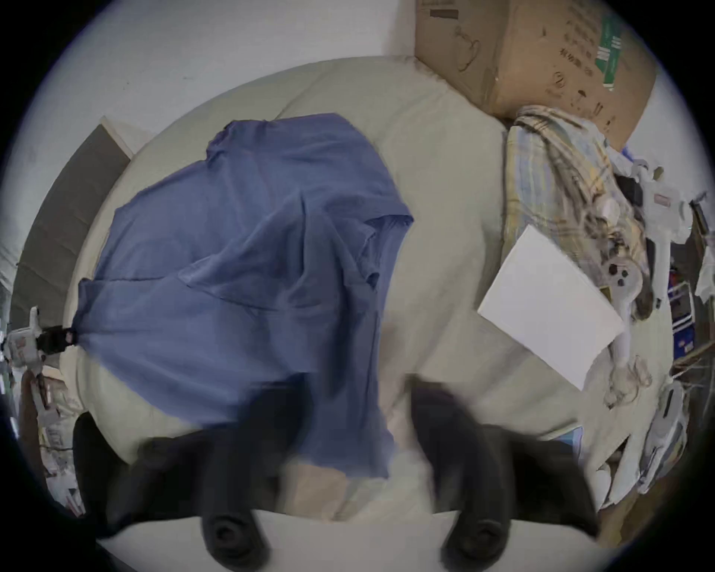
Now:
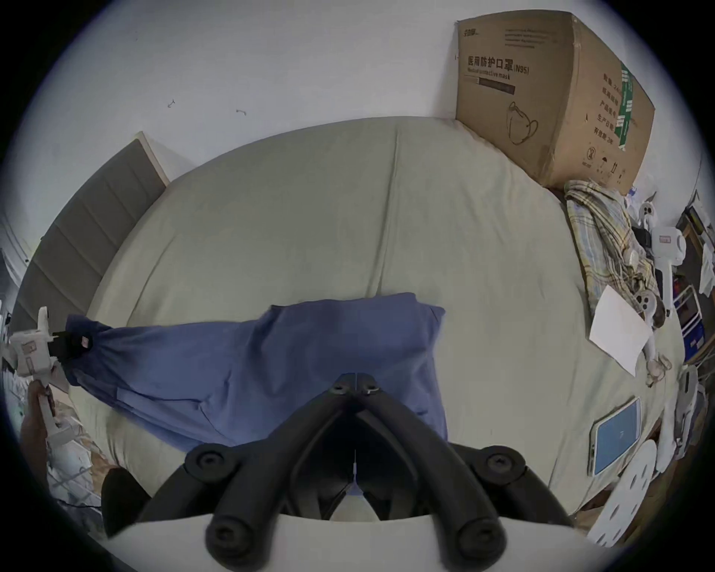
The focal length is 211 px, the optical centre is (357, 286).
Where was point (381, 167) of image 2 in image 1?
[278, 110]
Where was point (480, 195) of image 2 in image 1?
[369, 118]
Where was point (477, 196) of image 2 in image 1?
[364, 119]
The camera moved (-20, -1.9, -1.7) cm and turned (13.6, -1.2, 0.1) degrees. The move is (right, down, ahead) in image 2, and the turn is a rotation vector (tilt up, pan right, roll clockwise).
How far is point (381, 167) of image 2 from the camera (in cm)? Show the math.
Match in image 1: (278, 110)
Lens distortion: too large to triangulate
Depth by eye ≈ 39.6 cm
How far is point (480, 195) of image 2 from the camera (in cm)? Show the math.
Match in image 1: (369, 118)
Lens distortion: too large to triangulate
Depth by eye ≈ 31.9 cm
